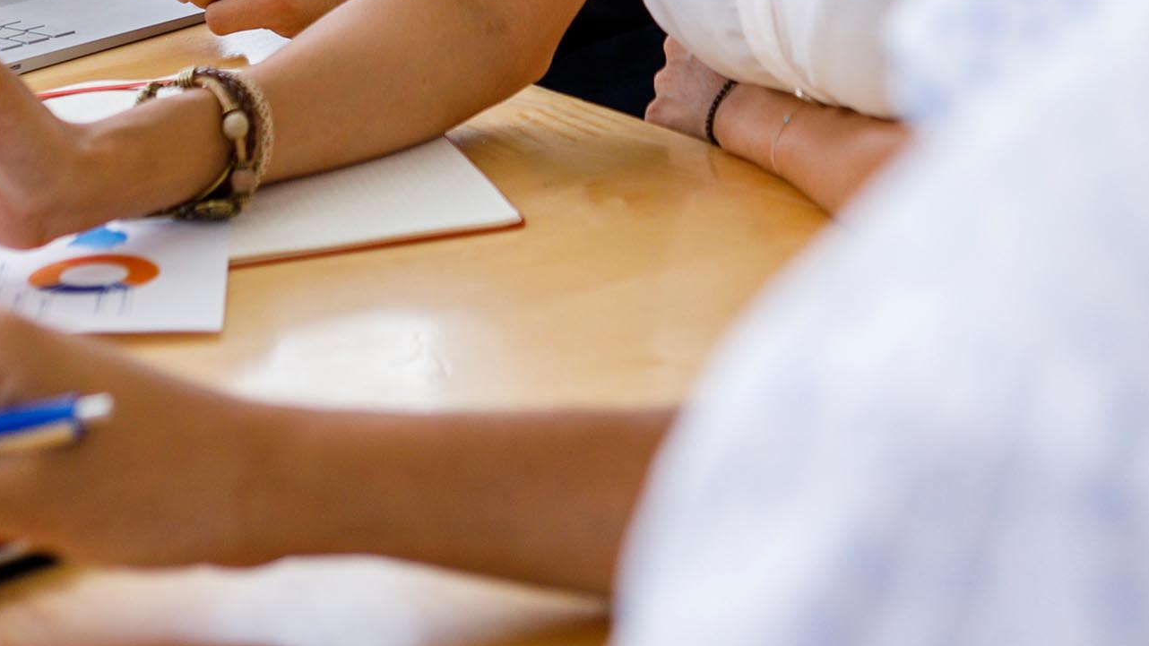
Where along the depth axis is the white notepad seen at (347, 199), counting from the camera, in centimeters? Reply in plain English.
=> Seen from the camera, the white notepad seen at (347, 199) lies at a depth of 93.6 cm.
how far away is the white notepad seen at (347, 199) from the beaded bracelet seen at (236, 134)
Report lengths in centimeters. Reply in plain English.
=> As the crow flies, the beaded bracelet seen at (236, 134) to the white notepad seen at (347, 199) is 5.6 cm.
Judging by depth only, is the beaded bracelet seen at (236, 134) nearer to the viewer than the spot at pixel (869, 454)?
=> No.
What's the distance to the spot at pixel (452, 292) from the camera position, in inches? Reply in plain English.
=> The estimated depth of the spot at pixel (452, 292) from the camera is 32.9 in.
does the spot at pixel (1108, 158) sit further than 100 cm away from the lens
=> No.
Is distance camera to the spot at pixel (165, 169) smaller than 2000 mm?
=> Yes.
